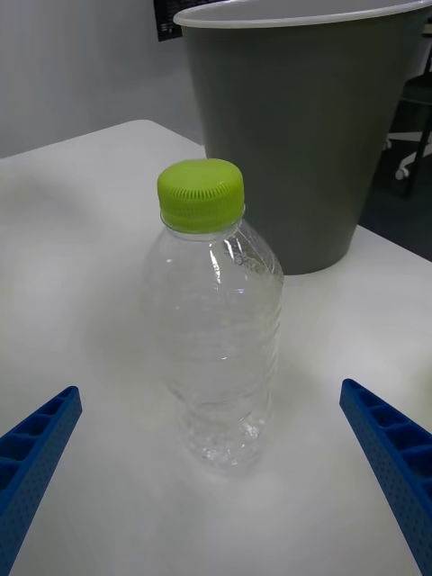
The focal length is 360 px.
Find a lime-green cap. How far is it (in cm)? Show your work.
Position in the image: (211, 194)
Edges: (158, 195), (243, 195)
Apparent span = 243 - 158 = 85 px
True span: about 3.0 cm
Depth = focal length * true span / apparent span = 360 * 3.0 / 85 = 12.7 cm
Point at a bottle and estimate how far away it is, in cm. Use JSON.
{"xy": [213, 301], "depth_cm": 13.5}
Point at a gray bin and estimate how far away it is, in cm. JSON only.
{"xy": [308, 112], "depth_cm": 25.9}
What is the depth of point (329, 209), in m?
0.328
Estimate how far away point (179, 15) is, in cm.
29.4
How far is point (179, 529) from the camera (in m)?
0.223
